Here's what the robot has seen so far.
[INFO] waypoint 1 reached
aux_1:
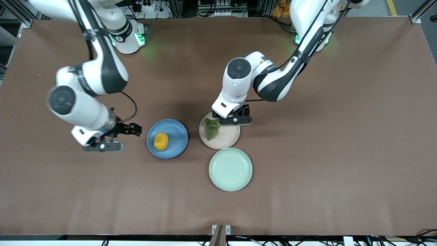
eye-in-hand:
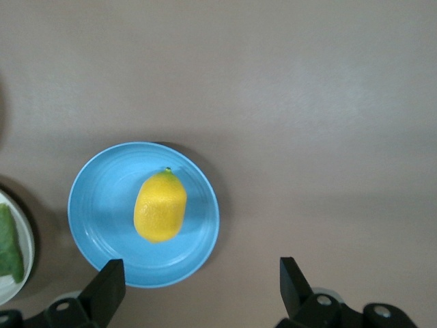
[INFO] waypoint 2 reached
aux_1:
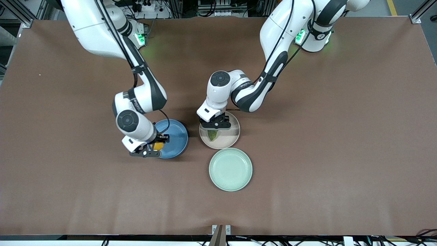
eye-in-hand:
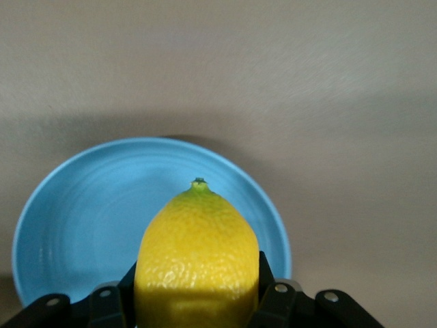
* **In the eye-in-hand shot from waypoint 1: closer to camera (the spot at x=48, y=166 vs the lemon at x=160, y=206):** The lemon at x=160, y=206.
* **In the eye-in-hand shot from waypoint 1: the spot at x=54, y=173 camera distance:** 36 cm.
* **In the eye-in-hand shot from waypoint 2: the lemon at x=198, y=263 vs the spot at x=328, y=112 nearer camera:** The lemon at x=198, y=263.
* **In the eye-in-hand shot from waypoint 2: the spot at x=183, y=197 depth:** 13 cm.
